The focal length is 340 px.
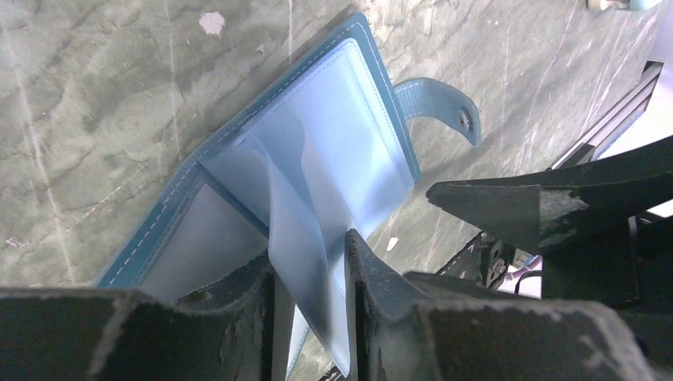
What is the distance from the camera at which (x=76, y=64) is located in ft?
0.286

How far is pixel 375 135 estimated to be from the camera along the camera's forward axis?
0.151 meters

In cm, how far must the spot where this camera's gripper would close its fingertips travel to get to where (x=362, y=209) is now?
2.8

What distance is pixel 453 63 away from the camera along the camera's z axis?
0.594ft

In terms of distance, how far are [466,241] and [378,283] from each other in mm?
230

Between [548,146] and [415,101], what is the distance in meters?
0.223

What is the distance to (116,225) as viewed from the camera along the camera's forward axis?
0.110 m

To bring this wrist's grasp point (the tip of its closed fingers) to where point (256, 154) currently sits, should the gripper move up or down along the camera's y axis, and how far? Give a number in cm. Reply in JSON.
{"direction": "up", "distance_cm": 3.0}

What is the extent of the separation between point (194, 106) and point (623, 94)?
494mm

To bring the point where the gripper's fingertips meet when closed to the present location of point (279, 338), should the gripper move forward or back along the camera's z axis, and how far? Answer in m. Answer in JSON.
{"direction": "back", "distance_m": 0.052}

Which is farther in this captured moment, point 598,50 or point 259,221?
point 598,50

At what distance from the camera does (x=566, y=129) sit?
329 mm

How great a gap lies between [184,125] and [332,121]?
0.054m

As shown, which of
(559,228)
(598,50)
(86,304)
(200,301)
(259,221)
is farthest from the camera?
(598,50)

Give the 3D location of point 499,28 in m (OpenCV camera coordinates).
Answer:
(0.094, -0.094, 0.194)

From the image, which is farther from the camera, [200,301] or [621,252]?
[621,252]

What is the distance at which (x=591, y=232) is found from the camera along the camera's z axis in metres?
0.167

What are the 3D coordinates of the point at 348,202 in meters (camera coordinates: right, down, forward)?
(0.006, 0.005, 0.159)

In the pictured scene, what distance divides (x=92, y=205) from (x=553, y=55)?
0.294 metres

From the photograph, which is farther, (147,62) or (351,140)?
(351,140)

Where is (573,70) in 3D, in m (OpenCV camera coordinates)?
(0.197, -0.102, 0.281)

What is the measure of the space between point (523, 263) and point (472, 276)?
0.083m

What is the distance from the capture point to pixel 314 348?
0.213 metres

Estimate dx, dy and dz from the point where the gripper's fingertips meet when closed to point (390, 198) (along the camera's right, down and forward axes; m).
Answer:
(0.034, -0.014, 0.028)

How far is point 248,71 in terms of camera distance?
11.6 cm

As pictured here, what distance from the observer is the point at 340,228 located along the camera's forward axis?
150mm

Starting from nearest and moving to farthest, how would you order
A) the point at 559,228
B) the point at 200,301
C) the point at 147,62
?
the point at 200,301 → the point at 147,62 → the point at 559,228
